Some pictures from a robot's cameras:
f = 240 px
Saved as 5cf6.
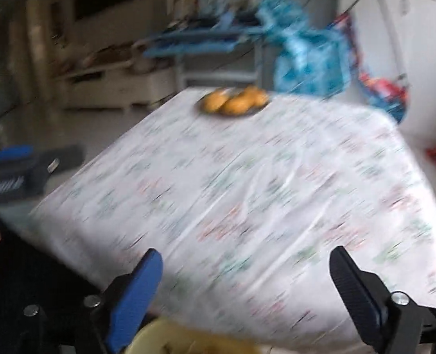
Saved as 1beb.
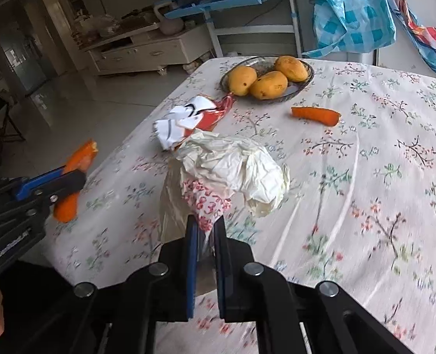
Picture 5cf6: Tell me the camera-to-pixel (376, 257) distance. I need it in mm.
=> 174 mm
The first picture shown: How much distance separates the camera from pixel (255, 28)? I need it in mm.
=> 974 mm
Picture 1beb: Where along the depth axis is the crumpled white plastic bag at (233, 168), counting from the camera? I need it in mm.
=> 122 mm
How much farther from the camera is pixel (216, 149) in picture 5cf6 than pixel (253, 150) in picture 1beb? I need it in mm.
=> 228 mm
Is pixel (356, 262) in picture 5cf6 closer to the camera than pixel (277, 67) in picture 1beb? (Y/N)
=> Y
